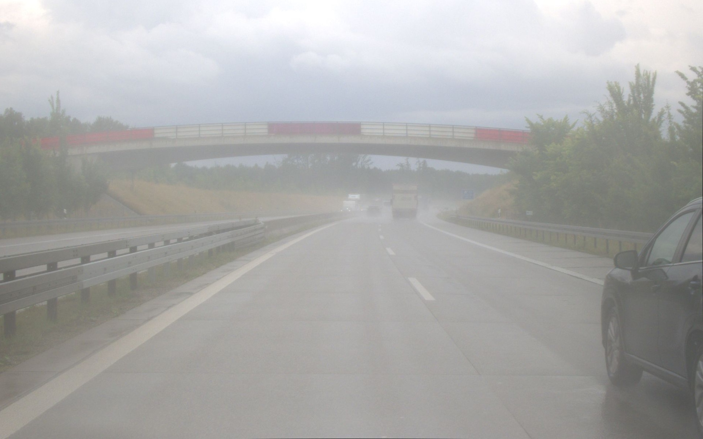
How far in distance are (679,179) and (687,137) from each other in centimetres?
170

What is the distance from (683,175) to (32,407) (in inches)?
1529

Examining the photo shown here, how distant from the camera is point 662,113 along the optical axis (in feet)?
168

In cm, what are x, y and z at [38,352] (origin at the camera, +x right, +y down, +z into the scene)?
(-310, 136, 1249)

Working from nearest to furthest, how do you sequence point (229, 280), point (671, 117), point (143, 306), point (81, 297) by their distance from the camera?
point (143, 306), point (81, 297), point (229, 280), point (671, 117)

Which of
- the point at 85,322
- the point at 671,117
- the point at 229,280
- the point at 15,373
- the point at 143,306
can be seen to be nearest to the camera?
the point at 15,373

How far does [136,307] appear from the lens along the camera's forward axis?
719 inches

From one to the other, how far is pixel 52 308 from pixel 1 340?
4874 mm

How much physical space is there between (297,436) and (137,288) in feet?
43.6

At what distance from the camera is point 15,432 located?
825 cm

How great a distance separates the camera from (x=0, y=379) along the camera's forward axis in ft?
34.9

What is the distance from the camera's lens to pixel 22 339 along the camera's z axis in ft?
44.6

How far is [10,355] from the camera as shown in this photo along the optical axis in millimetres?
12597

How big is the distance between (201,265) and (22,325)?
52.5 feet

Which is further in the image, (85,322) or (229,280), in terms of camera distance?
(229,280)

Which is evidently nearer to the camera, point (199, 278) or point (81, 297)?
point (81, 297)

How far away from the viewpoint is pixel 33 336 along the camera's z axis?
14.3 meters

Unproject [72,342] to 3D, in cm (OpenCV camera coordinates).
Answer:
(-303, 139, 1373)

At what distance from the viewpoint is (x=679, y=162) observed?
45283 mm

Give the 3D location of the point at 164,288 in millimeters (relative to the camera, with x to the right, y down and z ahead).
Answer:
(-3317, 1308, 22585)

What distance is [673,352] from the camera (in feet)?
29.0

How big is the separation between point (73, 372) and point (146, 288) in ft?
35.3

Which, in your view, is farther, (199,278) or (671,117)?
(671,117)
